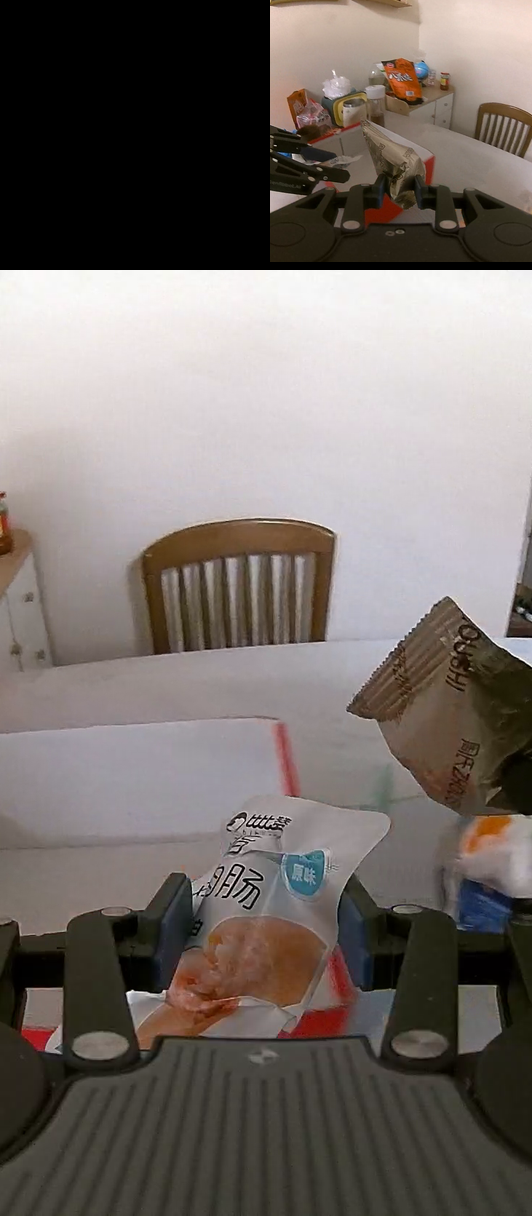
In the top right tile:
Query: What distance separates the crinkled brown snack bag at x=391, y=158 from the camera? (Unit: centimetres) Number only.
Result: 12.4
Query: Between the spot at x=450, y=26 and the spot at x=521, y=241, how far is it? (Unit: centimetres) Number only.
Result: 132.3
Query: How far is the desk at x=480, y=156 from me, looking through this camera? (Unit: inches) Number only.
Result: 20.1
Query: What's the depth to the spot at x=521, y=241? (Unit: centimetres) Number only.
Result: 3.6
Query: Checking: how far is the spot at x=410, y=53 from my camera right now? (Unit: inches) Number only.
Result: 47.1
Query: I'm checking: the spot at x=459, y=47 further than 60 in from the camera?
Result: No.
